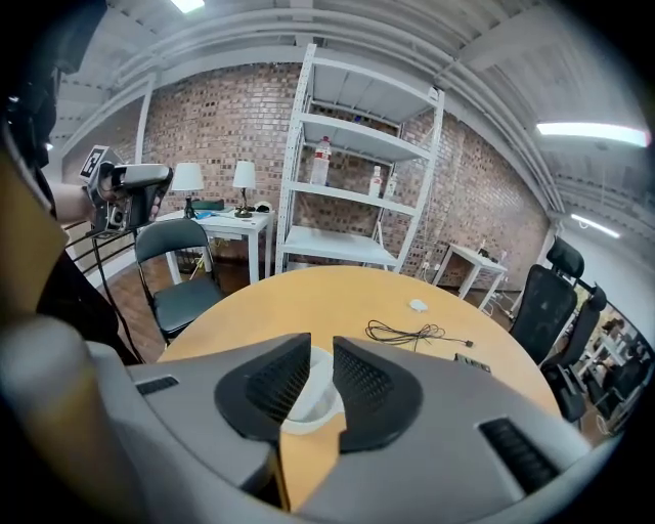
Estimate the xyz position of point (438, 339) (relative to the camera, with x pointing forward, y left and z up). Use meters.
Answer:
(0.316, -0.284, -0.198)

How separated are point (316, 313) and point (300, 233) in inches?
41.20

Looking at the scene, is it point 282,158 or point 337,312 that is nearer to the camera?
point 337,312

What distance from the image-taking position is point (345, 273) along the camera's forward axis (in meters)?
0.555

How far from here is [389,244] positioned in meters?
1.734

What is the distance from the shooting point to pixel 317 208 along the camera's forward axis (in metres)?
1.520

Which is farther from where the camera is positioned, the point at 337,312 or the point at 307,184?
the point at 307,184

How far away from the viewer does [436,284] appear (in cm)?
197.3

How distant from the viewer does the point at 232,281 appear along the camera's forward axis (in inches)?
61.41

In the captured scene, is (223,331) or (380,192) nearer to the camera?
(223,331)

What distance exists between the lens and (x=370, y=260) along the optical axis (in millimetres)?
1110

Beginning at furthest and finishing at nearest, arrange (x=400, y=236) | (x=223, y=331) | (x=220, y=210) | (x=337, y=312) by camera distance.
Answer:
(x=400, y=236) > (x=220, y=210) > (x=337, y=312) > (x=223, y=331)

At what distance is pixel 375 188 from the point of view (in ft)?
3.015

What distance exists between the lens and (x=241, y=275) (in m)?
1.679

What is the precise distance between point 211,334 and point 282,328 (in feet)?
0.467

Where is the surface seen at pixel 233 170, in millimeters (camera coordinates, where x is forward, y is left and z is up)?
(1317, 942, 926)

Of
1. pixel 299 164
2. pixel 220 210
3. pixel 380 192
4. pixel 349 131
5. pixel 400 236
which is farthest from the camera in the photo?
pixel 400 236

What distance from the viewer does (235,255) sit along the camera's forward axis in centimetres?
172.5

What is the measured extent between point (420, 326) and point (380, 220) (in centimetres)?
136.3

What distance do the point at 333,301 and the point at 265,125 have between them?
5.601 ft

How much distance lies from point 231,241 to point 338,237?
48.53 inches

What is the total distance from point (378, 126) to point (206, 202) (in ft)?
5.493

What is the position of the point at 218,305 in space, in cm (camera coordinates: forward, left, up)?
(30.7, 24.6, -10.3)
